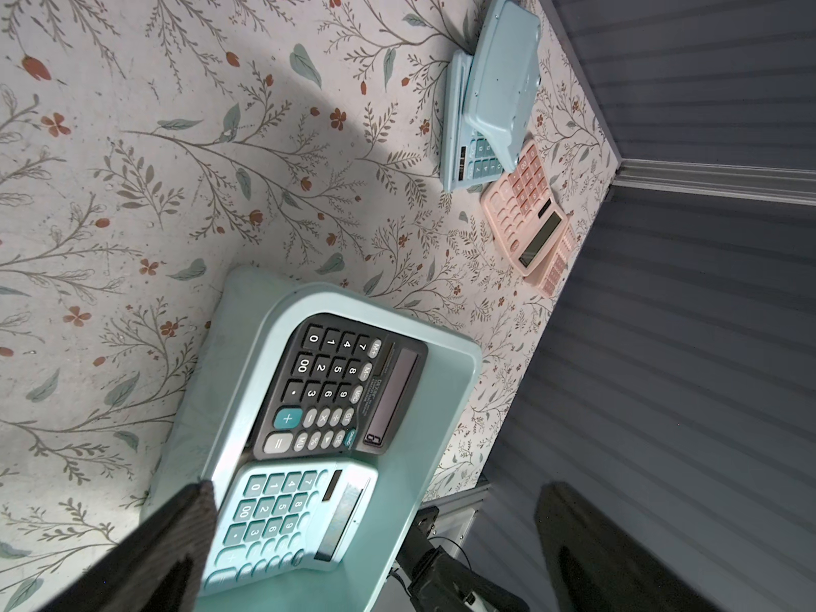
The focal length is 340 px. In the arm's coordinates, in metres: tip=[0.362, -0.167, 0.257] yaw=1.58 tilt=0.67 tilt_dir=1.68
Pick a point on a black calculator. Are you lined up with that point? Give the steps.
Black calculator: at (346, 379)
Spot straight below the gripper: (180, 274)
Offset right in the picture ≈ 0.093 m
Offset up in the picture ≈ -0.083 m
Picture right, in the arm's axes = (cos(yaw), sin(yaw)) = (cos(1.58), sin(1.58)) = (-0.009, 1.000)
Picture up, in the arm's axes = (-sin(yaw), cos(yaw)) = (-1.000, -0.009)
Move = offset right · picture right + offset up · picture up = 0.093 · (-0.009, 1.000) + (-0.083) · (-1.000, -0.009) = (0.082, 0.094) m
Target = tip + move = (0.362, -0.167) + (0.082, 0.094) = (0.444, -0.073) m
Length of the move = √(0.082² + 0.094²) = 0.125 m
Lined up (within 0.02 m)? 0.125 ≥ 0.02, so no
